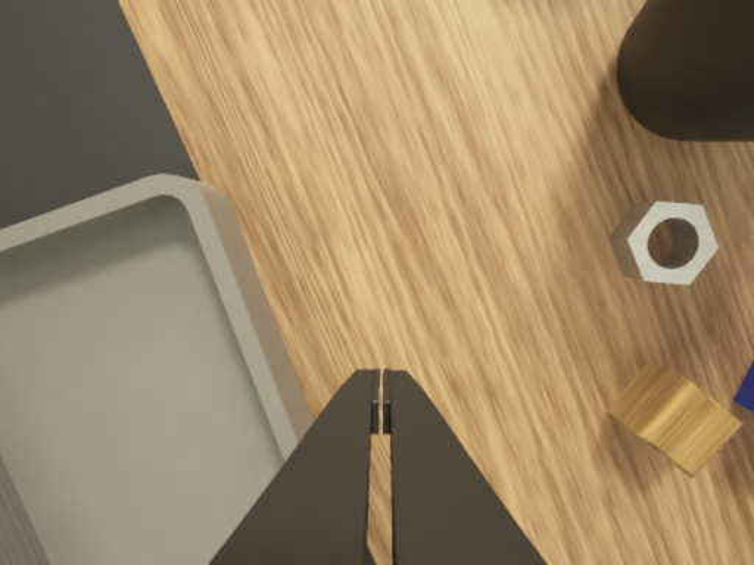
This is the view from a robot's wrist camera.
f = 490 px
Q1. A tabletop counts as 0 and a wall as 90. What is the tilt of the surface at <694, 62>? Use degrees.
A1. 85°

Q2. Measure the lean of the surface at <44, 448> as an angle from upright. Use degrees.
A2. 90°

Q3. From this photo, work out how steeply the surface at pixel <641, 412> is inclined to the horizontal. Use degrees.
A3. 90°

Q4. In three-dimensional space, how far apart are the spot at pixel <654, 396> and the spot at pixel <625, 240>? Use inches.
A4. 2.6 inches

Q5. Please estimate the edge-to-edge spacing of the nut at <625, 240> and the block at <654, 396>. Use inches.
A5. 1.4 inches

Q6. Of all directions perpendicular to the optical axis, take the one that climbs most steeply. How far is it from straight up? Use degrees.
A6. 83°

